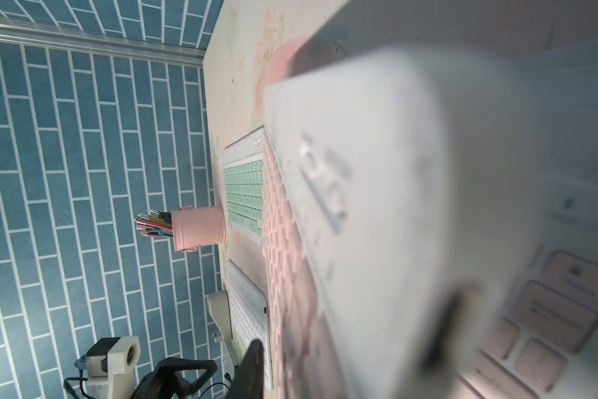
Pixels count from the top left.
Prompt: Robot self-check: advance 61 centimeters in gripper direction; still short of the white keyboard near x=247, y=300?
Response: no

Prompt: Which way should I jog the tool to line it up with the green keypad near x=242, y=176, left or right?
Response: left

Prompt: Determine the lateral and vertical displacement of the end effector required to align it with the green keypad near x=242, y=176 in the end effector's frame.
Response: 0.064 meters left, then 0.043 meters down

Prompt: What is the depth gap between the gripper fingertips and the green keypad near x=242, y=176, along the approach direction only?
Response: 0.313 meters

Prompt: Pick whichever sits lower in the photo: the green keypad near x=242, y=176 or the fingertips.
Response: the fingertips

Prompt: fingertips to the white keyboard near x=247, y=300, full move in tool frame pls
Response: 0.064 meters left, then 0.256 meters down, then 0.273 meters forward

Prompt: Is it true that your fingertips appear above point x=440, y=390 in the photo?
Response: yes

